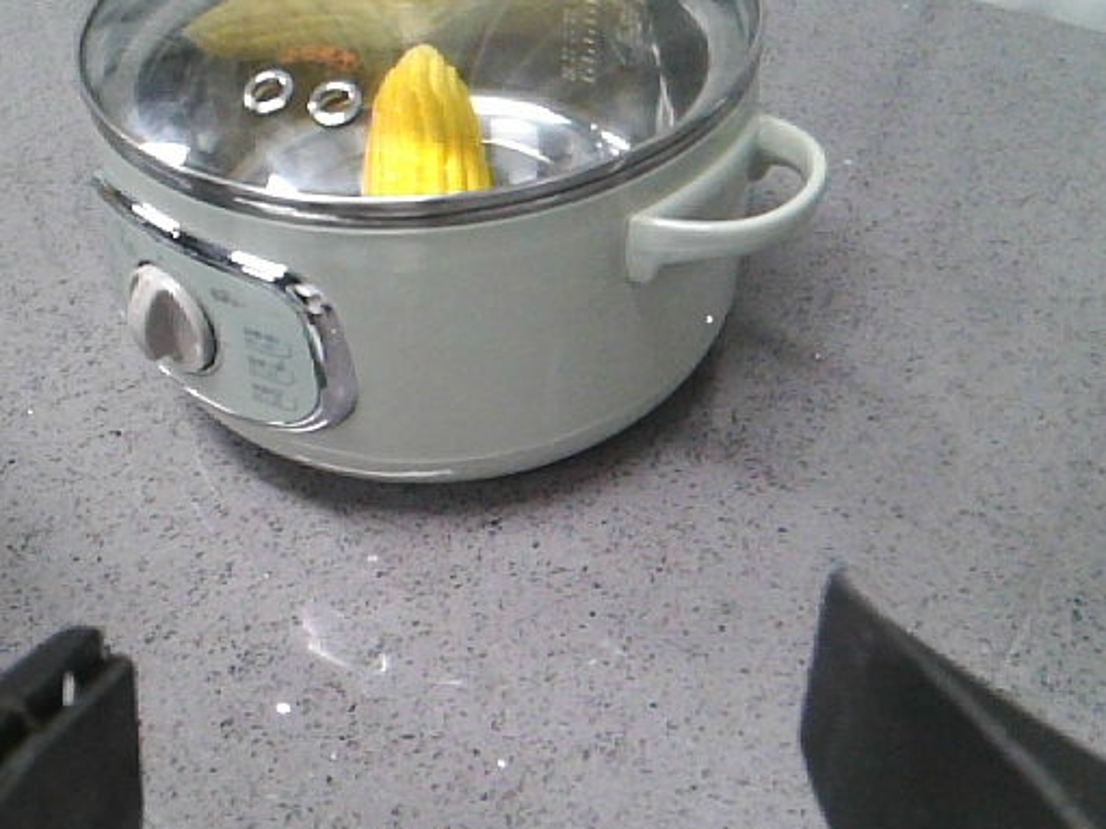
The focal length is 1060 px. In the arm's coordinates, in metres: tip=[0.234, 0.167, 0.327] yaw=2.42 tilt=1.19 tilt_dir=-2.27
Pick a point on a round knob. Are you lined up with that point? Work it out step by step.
Round knob: at (169, 325)
Going straight down, the gripper lands: below the image
Error right in the image: about -0.102 m
Error up in the image: about 0.215 m
Image right, in the arm's axes = (cos(yaw), sin(yaw)) = (cos(2.42), sin(2.42)) = (-0.751, 0.661)
Image up, in the arm's axes = (-sin(yaw), cos(yaw)) = (-0.661, -0.751)
Move = error right * image right + error up * image up = -0.102 * (-0.751, 0.661) + 0.215 * (-0.661, -0.751) = (-0.066, -0.229) m
New position = tip + move = (0.234, 0.167) + (-0.066, -0.229) = (0.168, -0.062) m
Length of the move = sqrt((-0.066)^2 + (-0.229)^2) = 0.238 m
Lined up (within 0.02 m)? 0.238 >= 0.02, so no
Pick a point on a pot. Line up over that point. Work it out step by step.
Pot: at (453, 330)
Going straight down, the gripper lands: below the image
Error right in the image: about -0.007 m
Error up in the image: about 0.193 m
Image right, in the arm's axes = (cos(yaw), sin(yaw)) = (cos(2.42), sin(2.42)) = (-0.751, 0.661)
Image up, in the arm's axes = (-sin(yaw), cos(yaw)) = (-0.661, -0.751)
Move = error right * image right + error up * image up = -0.007 * (-0.751, 0.661) + 0.193 * (-0.661, -0.751) = (-0.122, -0.150) m
New position = tip + move = (0.234, 0.167) + (-0.122, -0.150) = (0.112, 0.017) m
Length of the move = sqrt((-0.122)^2 + (-0.150)^2) = 0.193 m
Lined up before moving (within 0.02 m)? 0.193 >= 0.02, so no
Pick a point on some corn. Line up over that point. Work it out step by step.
Corn: at (423, 148)
Going straight down, the gripper lands: below the image
Error right in the image: about -0.017 m
Error up in the image: about 0.299 m
Image right, in the arm's axes = (cos(yaw), sin(yaw)) = (cos(2.42), sin(2.42)) = (-0.751, 0.661)
Image up, in the arm's axes = (-sin(yaw), cos(yaw)) = (-0.661, -0.751)
Move = error right * image right + error up * image up = -0.017 * (-0.751, 0.661) + 0.299 * (-0.661, -0.751) = (-0.185, -0.236) m
New position = tip + move = (0.234, 0.167) + (-0.185, -0.236) = (0.049, -0.069) m
Length of the move = sqrt((-0.185)^2 + (-0.236)^2) = 0.300 m
Lined up before moving (within 0.02 m)? 0.300 >= 0.02, so no
